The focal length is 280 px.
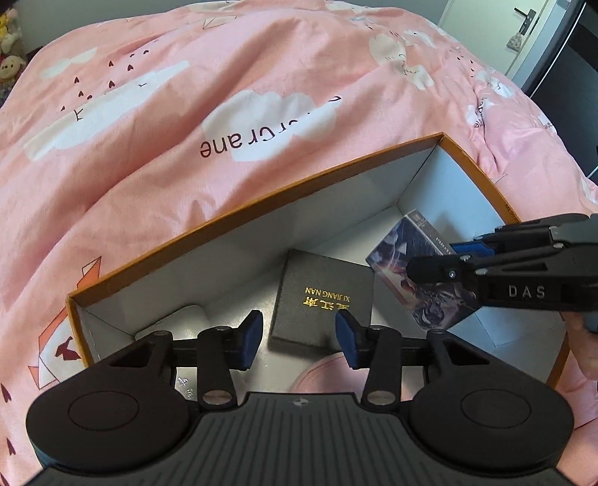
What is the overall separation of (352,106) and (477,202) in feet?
0.493

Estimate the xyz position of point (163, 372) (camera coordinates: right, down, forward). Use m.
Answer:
(-0.040, 0.039, 0.069)

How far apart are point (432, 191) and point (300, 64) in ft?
0.622

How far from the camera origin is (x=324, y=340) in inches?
6.41

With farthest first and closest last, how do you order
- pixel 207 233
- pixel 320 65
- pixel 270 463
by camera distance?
1. pixel 320 65
2. pixel 207 233
3. pixel 270 463

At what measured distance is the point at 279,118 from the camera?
243 millimetres

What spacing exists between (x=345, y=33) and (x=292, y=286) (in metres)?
0.327

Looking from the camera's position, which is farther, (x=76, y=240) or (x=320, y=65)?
(x=320, y=65)

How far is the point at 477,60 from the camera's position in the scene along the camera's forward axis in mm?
616

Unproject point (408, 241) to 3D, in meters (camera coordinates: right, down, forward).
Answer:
(0.070, 0.000, 0.166)

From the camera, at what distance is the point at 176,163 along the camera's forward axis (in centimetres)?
20.4

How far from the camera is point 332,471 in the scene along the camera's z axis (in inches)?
1.44

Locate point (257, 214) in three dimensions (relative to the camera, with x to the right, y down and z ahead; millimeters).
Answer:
(-19, -13, 128)

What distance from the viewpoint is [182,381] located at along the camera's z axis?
0.447 feet

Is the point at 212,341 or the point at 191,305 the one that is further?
the point at 191,305

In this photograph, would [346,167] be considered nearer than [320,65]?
Yes

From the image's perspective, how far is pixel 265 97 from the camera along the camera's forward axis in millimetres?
239

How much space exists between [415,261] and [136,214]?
0.637 feet

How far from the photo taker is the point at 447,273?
0.142 metres

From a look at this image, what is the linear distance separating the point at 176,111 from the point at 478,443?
0.262 meters

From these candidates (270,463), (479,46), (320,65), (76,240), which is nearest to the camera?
(270,463)

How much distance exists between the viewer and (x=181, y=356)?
8.3 centimetres

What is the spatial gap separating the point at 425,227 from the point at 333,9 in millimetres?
741
